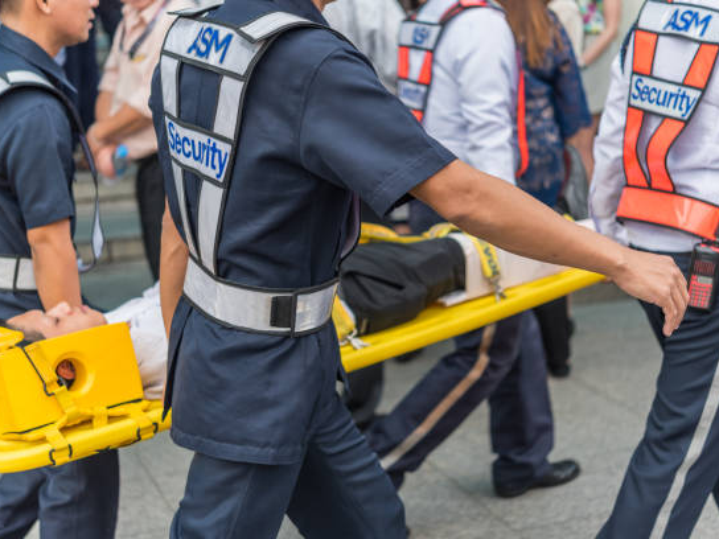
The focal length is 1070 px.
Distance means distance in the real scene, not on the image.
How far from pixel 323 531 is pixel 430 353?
2962 millimetres

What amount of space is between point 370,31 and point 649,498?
206 cm

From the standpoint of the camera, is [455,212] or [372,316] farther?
[372,316]

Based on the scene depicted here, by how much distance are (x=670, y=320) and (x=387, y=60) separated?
7.33 ft

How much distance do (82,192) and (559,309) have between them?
3.23 m

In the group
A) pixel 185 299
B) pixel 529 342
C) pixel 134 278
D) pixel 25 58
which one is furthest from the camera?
pixel 134 278

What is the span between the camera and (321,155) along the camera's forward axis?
5.58 ft

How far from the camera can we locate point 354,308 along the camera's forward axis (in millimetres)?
2821

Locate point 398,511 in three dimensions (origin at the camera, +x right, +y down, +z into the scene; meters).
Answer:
(0.08, 0.51, 2.24)

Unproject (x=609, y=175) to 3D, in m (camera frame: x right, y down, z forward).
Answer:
(0.65, -0.25, 2.79)

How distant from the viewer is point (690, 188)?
8.28 ft

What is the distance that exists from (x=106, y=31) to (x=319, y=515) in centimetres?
299

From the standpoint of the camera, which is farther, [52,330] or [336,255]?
[52,330]

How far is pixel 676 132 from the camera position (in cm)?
249

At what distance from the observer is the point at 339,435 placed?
214 cm

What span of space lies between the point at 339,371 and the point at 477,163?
135 centimetres

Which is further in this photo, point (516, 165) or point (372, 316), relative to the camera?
point (516, 165)

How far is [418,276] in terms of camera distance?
2947 mm

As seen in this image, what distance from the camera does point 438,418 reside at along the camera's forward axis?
131 inches

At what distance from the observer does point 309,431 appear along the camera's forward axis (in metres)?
2.02

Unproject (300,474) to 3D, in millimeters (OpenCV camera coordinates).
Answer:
(-121, 422, 2207)

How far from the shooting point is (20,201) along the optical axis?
248 cm

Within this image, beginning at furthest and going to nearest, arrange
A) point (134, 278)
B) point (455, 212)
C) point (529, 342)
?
point (134, 278), point (529, 342), point (455, 212)
